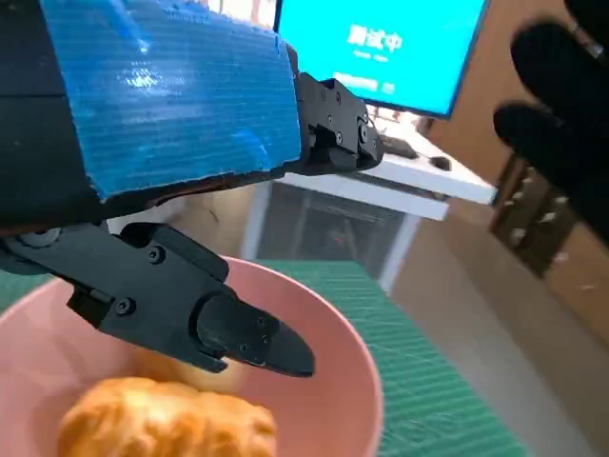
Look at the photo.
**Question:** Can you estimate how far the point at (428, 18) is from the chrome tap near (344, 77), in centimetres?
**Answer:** no chrome tap in view

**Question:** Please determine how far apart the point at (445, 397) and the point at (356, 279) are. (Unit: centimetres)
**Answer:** 18.9

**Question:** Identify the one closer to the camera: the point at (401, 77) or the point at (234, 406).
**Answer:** point at (234, 406)

